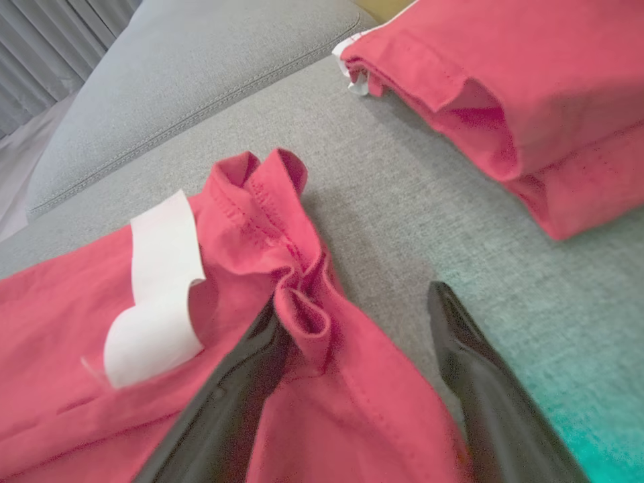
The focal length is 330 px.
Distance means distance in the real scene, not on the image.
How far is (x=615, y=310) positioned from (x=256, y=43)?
1.555 feet

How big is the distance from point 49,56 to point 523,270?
388.6 centimetres

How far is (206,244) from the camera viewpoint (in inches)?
4.57

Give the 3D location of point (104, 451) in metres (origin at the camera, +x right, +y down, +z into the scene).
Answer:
(-0.069, 0.066, 0.104)

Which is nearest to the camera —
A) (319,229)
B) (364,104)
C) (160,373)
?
(160,373)

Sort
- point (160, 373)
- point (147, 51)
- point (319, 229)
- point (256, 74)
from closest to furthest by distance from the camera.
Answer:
point (160, 373)
point (319, 229)
point (256, 74)
point (147, 51)

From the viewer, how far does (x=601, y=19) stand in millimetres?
81

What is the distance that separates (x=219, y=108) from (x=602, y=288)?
0.435 meters

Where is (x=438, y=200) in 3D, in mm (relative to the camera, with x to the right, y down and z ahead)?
(40, -14, 112)

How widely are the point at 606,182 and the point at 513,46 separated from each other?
0.042m

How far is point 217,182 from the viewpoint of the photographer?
0.126 m

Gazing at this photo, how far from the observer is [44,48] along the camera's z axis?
112.33 inches

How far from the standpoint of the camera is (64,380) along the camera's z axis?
0.119 m

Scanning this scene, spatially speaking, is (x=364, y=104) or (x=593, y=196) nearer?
(x=593, y=196)

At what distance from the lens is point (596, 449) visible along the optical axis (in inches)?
2.26

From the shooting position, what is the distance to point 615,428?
2.29 inches

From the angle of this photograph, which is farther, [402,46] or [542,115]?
[402,46]

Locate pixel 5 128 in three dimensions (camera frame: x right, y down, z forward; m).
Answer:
(-2.716, -0.969, 3.083)

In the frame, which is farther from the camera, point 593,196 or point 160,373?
point 160,373

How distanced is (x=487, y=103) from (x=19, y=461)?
0.585 ft

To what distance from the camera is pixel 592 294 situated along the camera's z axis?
7.5 centimetres

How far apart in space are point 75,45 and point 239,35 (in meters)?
3.330

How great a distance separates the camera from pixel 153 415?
101 mm
